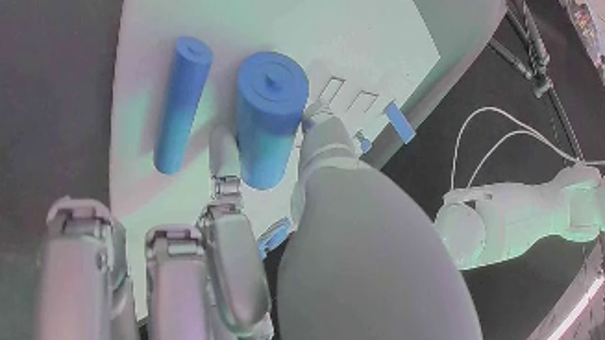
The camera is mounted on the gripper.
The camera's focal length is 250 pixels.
how long the thin blue peg in real life
1: 22 millimeters
2: 48 millimeters
=> 2
Compute the depth of the thin blue peg in camera coordinates.
1: 24 millimeters
2: 45 millimeters
3: 83 millimeters
4: 13 millimeters
=> 3
